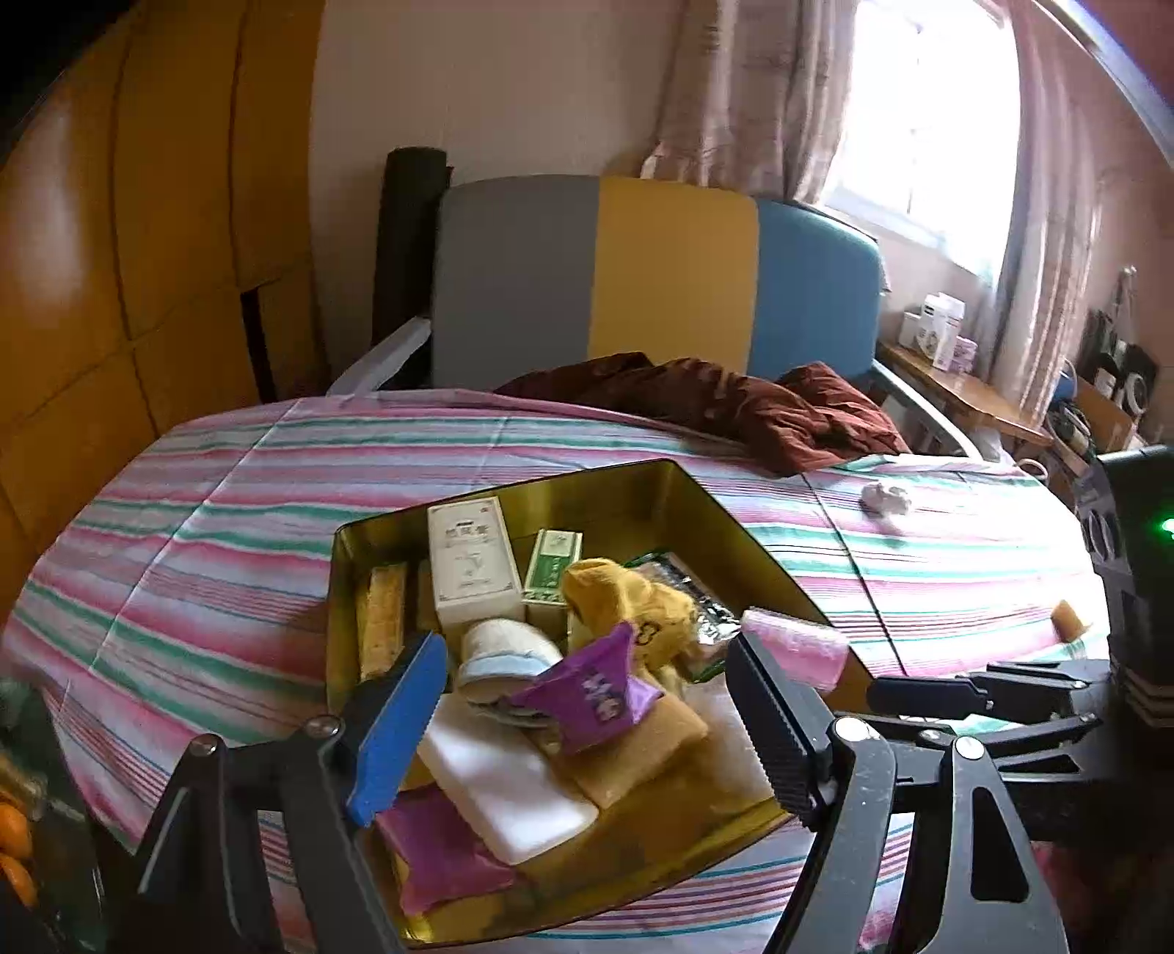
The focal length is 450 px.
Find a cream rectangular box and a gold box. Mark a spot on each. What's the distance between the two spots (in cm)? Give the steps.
Cream rectangular box: pixel (475, 574), depth ≈ 26.4 cm
Gold box: pixel (674, 826), depth ≈ 19.4 cm
Offset across the image ≈ 17.1 cm
Depth offset = 26.4 − 19.4 = 7.0 cm
Distance = √(offset across the image² + depth offset²) = √(17.1² + 7.0²) = 18.5 cm
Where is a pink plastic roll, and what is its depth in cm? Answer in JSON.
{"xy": [808, 650], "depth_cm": 21.0}
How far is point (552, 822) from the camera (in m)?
0.161
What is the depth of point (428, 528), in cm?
29.6
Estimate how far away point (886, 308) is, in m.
1.162
